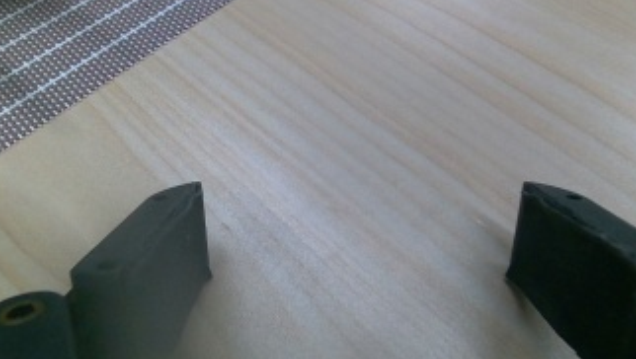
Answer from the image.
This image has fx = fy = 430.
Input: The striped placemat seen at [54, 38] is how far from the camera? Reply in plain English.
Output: 14.3 cm or so.
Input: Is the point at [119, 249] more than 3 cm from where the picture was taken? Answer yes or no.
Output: yes
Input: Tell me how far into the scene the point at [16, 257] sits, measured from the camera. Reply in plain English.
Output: I'd estimate 10.6 cm.
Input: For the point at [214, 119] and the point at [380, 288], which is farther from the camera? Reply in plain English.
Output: The more distant is the point at [214, 119].
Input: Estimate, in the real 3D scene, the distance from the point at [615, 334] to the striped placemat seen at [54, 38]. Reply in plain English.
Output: It comes to 17.1 cm.
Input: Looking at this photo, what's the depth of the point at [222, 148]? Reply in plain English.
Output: 12.1 cm or so.
